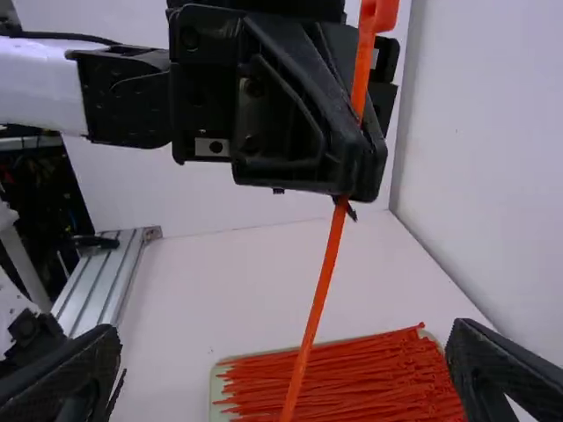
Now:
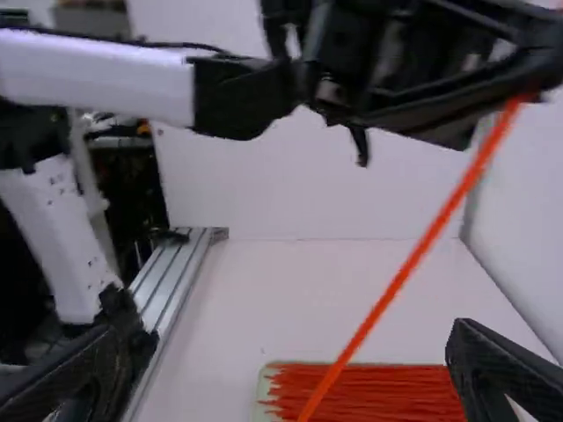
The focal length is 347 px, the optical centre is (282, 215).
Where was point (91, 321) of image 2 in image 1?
[3, 357]
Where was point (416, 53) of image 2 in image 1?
moved
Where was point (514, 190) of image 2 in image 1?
[433, 160]
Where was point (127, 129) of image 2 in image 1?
[28, 129]
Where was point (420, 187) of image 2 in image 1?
hidden
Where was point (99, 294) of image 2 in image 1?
[10, 326]
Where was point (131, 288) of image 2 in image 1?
[55, 309]
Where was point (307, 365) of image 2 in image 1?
[258, 356]
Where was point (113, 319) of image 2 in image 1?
[30, 351]
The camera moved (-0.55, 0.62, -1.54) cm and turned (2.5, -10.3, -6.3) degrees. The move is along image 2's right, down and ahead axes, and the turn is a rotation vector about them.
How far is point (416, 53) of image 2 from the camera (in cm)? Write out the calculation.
In image 1: it moved, so can't triangulate
Depth by eye ≈ 14.5 cm
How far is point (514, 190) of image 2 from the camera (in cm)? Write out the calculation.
In image 1: (433, 160)
Lens distortion: small
Without the rotation = (433, 160) rotated by (-2.5, 10.3, 6.3) degrees = (518, 193)
Disparity in x = 518 − 514 = 4 px, too small to triangulate
Depth by eye ≈ 71.4 cm
